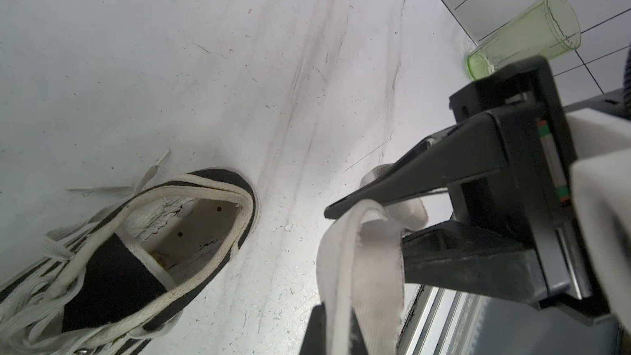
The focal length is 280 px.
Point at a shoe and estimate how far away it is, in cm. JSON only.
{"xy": [36, 349], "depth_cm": 15.3}
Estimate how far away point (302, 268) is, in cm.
29.9
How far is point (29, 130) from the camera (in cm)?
22.2
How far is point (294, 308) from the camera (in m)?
0.288
